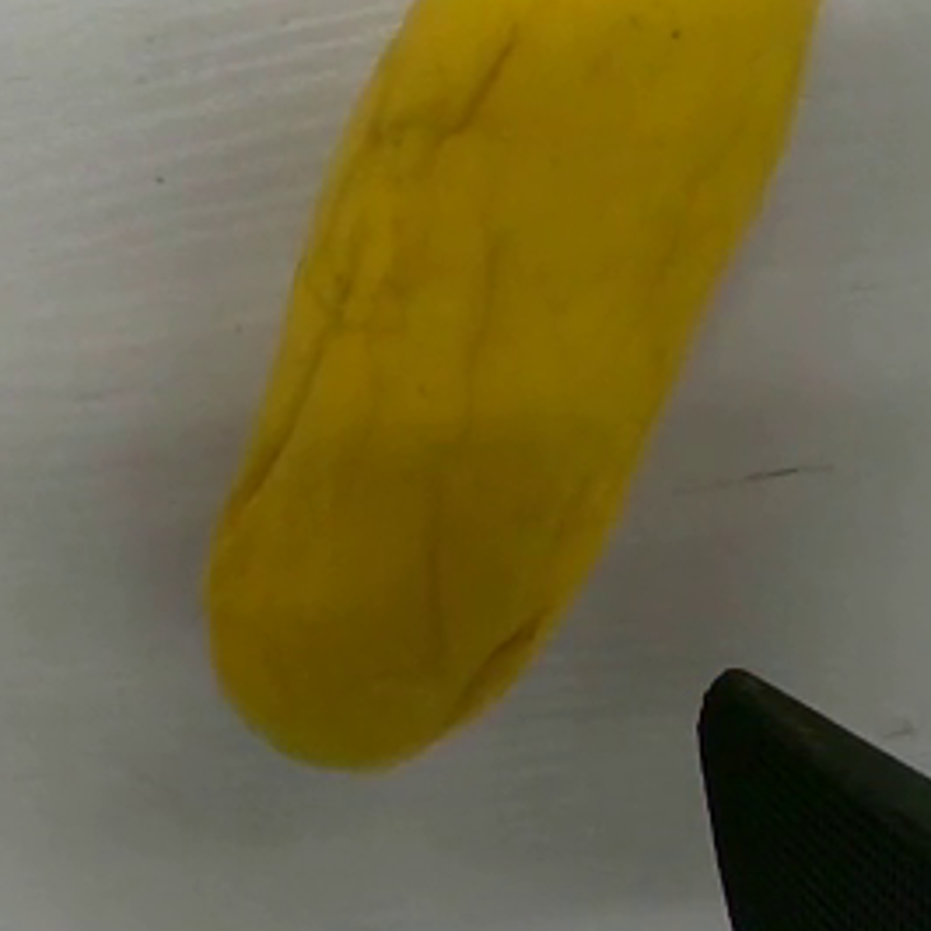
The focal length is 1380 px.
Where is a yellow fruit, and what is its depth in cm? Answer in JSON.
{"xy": [572, 124], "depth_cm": 13.6}
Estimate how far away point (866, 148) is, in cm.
17.6
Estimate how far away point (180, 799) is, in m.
0.234
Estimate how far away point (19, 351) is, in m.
0.196
